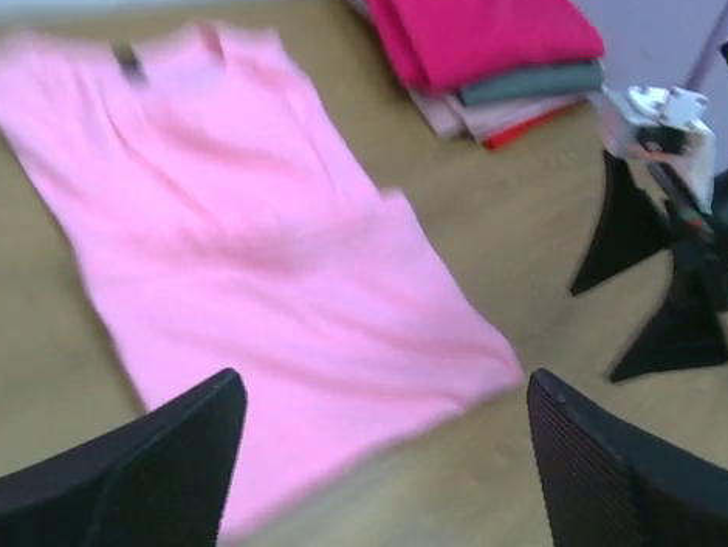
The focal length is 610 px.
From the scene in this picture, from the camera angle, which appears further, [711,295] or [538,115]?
[538,115]

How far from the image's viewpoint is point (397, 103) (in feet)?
2.102

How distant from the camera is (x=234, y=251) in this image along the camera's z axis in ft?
1.565

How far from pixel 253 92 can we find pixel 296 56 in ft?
0.258

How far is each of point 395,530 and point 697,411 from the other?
33.9cm

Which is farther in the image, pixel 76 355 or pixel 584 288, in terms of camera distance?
pixel 584 288

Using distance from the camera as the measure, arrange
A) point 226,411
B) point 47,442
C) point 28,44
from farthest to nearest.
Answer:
1. point 28,44
2. point 47,442
3. point 226,411

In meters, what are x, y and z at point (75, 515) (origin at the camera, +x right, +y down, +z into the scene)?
(-0.036, 0.030, 0.077)

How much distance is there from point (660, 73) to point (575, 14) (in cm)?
14.2

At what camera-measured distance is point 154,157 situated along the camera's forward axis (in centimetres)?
49.9

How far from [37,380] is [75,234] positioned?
108mm

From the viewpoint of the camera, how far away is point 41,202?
1.464 ft

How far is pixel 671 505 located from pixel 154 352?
37.7cm

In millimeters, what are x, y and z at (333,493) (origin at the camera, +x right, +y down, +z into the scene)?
(-20, 147, 401)

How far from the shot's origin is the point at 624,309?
0.593 meters

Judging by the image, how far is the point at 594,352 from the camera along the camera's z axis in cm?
54.8

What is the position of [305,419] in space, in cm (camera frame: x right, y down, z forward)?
(-3.9, 10.0, 41.4)

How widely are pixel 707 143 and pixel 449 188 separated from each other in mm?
299

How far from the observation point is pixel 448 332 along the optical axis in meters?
0.484

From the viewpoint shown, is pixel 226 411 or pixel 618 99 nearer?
pixel 226 411

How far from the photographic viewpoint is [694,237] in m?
0.332

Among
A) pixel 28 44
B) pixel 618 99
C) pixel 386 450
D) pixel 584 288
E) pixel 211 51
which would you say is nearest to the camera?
pixel 618 99

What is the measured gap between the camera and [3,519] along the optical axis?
2.54 inches
